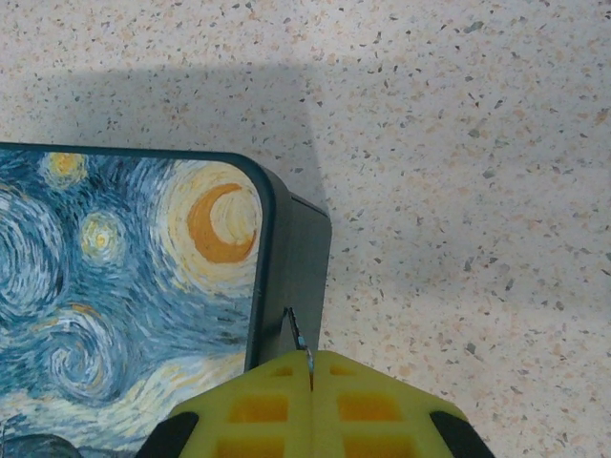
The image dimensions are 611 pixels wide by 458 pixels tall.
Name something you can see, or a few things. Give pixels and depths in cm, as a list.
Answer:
- key (297, 336): 10.0 cm

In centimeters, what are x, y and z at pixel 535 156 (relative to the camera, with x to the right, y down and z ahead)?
(8.7, -2.9, 14.1)

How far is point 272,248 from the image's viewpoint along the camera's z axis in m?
0.090

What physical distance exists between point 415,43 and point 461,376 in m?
0.137

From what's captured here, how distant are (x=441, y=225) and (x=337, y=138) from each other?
0.057 metres

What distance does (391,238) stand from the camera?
154 millimetres

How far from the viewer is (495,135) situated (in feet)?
0.478

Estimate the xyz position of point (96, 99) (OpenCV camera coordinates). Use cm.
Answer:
(-11.4, -7.3, 20.2)

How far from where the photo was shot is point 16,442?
10.5 cm

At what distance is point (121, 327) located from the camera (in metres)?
0.098

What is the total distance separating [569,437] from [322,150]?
0.143 metres

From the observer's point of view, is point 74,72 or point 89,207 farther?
point 74,72

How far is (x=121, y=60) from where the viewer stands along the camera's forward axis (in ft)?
0.653

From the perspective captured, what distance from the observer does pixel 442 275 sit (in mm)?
147

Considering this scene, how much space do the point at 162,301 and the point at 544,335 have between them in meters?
0.132

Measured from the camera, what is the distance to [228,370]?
88 millimetres

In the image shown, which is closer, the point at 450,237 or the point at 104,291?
the point at 104,291

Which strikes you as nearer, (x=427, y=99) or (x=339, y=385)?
(x=339, y=385)
